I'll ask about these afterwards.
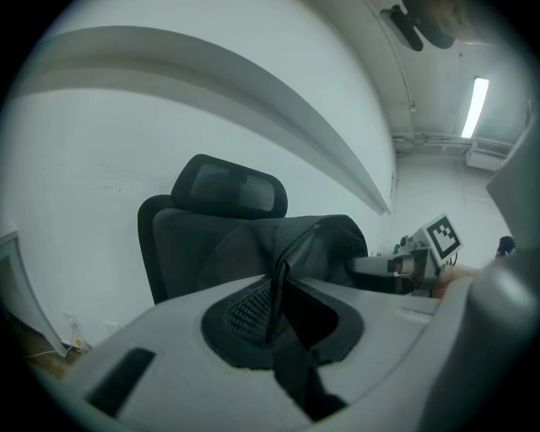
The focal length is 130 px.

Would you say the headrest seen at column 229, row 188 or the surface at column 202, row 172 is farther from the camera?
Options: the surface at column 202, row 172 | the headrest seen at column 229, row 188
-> the headrest seen at column 229, row 188
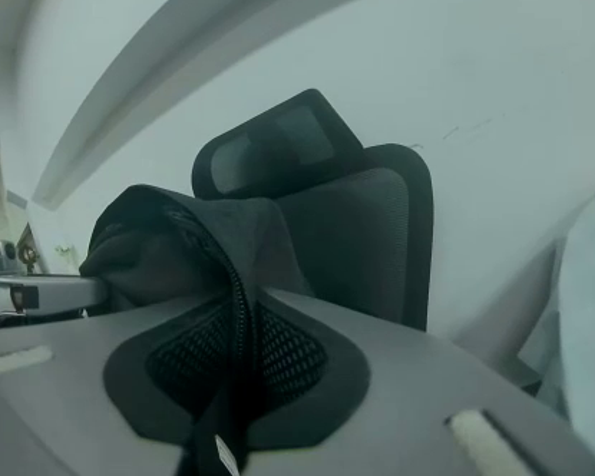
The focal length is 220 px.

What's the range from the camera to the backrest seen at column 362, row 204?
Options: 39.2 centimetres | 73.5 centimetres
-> 39.2 centimetres
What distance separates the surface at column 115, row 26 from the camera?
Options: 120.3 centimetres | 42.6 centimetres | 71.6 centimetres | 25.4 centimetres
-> 25.4 centimetres
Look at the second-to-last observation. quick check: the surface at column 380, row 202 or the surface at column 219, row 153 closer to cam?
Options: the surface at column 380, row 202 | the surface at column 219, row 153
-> the surface at column 219, row 153
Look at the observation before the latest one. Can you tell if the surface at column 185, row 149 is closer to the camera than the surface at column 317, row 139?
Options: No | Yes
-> Yes
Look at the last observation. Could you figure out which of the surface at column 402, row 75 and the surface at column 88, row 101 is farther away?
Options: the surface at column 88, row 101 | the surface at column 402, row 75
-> the surface at column 88, row 101
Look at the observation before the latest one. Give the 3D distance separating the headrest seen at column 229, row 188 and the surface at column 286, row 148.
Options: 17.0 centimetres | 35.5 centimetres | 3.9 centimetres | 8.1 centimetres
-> 35.5 centimetres
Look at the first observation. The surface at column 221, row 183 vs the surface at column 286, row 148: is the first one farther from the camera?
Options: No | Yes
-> No
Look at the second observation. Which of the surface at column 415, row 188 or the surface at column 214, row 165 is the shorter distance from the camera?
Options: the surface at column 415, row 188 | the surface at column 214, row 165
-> the surface at column 415, row 188
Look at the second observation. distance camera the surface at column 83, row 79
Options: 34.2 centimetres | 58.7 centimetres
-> 34.2 centimetres
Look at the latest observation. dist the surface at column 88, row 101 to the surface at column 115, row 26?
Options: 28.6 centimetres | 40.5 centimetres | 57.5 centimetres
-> 28.6 centimetres
